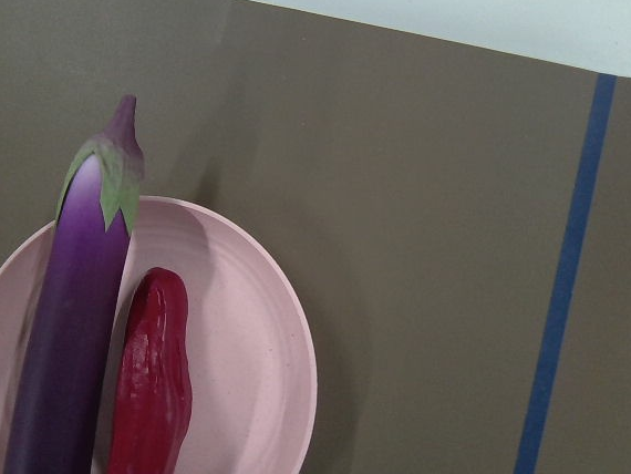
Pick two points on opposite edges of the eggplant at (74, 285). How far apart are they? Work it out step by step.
Actual size ≈ 3.5 cm
Edge pixels: (43, 280), (117, 293)
Size in pixels = √((117 − 43)² + (293 − 280)²) = 75 px
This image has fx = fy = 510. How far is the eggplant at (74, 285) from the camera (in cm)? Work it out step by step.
Distance from the camera = focal length × actual size / size in pixels = 510 × 3.5 / 75 = 23.8 cm
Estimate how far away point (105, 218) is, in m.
0.253
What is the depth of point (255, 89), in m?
0.320
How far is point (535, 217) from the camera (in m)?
0.288
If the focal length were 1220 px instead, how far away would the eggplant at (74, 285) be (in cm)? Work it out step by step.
Distance from the camera = focal length × actual size / size in pixels = 1220 × 3.5 / 75 = 56.9 cm
